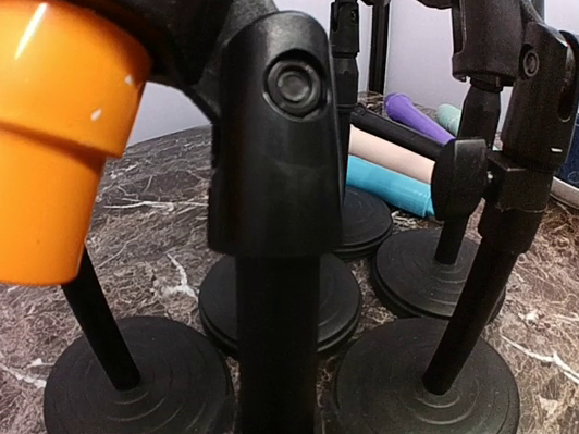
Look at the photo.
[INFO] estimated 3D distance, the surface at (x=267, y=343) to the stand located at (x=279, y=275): 1.4 cm.
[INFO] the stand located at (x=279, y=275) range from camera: 6.1 cm.
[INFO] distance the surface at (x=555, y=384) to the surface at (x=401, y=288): 13.0 cm.
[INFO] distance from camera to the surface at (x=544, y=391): 18.1 cm.
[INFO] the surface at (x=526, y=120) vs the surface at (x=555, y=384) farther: The surface at (x=555, y=384).
